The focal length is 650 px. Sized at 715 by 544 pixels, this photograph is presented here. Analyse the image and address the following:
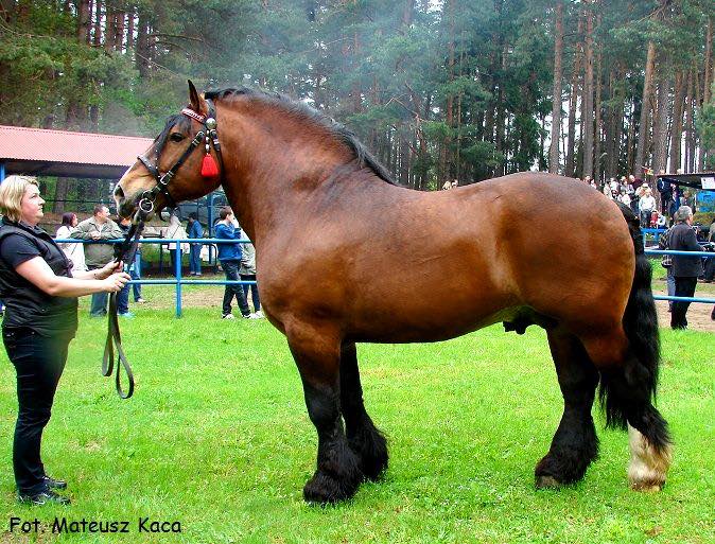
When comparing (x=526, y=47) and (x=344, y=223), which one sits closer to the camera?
(x=344, y=223)

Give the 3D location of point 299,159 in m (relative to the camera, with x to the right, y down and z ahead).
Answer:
(-0.35, -0.68, 3.92)

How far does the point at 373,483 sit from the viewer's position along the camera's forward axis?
419 centimetres

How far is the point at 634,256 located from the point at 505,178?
91cm

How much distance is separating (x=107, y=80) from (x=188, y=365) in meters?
17.7

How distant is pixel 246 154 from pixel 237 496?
2098 millimetres

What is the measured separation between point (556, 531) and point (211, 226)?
17129 millimetres

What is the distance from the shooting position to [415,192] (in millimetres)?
3824

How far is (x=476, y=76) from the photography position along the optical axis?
112 ft

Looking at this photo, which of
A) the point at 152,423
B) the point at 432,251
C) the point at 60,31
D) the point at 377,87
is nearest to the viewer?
the point at 432,251

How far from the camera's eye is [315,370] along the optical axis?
3.70 metres

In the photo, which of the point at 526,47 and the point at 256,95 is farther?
the point at 526,47

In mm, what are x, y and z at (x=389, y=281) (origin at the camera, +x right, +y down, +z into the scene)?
(178, 53, 3582)

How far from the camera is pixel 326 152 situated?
3.93 meters

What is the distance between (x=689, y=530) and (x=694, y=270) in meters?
7.83

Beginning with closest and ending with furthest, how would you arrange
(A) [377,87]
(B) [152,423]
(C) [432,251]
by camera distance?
(C) [432,251] → (B) [152,423] → (A) [377,87]

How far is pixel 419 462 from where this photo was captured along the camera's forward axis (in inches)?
178

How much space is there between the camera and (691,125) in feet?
128

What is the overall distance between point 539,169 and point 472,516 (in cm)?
3715

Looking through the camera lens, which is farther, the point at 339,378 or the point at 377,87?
the point at 377,87

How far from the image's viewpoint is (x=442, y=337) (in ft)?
12.6

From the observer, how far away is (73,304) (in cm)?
393

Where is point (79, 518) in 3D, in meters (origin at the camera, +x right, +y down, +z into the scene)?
(-1.57, 1.39, 3.67)
